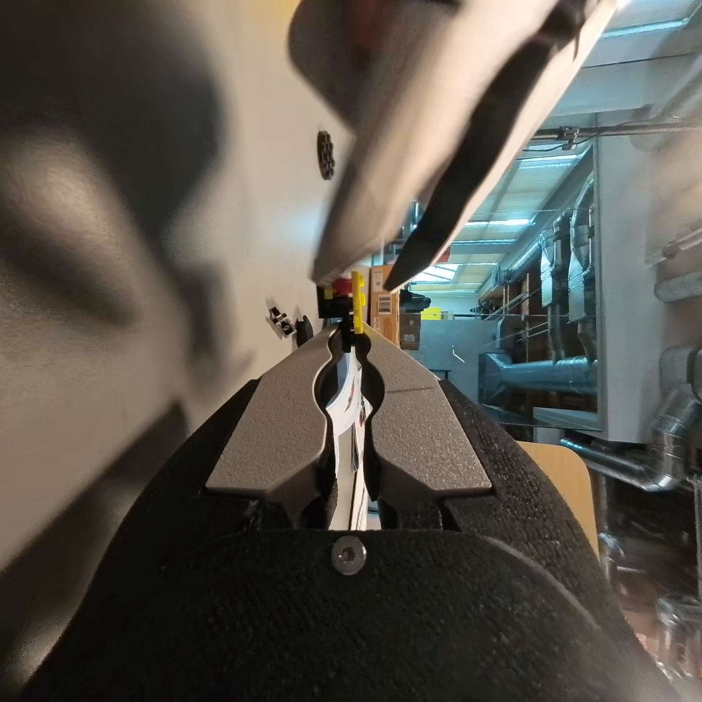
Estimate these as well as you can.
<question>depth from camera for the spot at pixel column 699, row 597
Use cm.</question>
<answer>207.7 centimeters</answer>
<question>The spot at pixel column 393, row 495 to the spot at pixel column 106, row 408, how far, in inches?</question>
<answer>2.9 inches</answer>
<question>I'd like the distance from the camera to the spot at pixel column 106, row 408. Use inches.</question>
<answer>2.9 inches</answer>
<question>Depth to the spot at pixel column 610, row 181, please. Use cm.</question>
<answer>262.4 centimeters</answer>
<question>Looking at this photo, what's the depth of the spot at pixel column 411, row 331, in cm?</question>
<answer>421.3 centimeters</answer>
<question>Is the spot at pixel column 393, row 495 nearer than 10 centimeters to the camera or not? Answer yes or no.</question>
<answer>yes</answer>
